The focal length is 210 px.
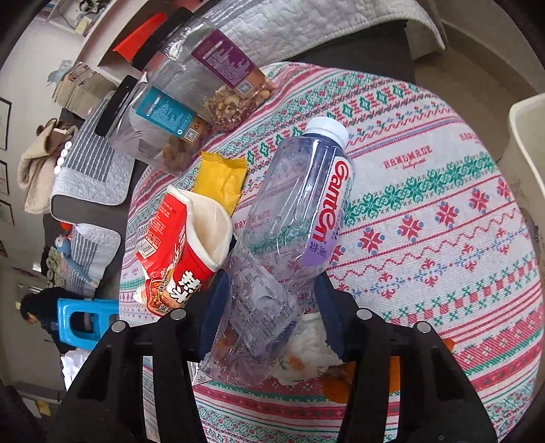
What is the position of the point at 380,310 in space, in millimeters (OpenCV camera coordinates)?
(69, 56, 113)

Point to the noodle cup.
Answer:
(180,252)

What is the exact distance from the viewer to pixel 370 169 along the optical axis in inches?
5.52

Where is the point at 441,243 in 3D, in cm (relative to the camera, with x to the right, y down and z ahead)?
(10.6, 1.3, 10.0)

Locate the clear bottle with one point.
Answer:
(290,234)

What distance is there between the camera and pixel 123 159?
70.8 cm

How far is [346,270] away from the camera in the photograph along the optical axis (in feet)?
0.438

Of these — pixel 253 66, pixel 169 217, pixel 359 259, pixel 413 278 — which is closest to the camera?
pixel 413 278

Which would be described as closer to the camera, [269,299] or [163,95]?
[269,299]

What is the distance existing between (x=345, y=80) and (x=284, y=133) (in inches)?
3.30

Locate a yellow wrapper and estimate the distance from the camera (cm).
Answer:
(219,179), 21.4 cm

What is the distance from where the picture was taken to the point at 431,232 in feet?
0.347

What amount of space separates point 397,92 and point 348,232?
138 millimetres

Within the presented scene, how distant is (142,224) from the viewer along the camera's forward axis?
1.102ft

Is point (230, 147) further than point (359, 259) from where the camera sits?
Yes

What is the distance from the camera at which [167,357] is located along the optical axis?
53 mm

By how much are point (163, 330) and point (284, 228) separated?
0.078 m

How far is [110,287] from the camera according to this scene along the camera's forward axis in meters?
1.129

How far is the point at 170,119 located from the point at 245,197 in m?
0.154

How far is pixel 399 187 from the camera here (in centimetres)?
12.5
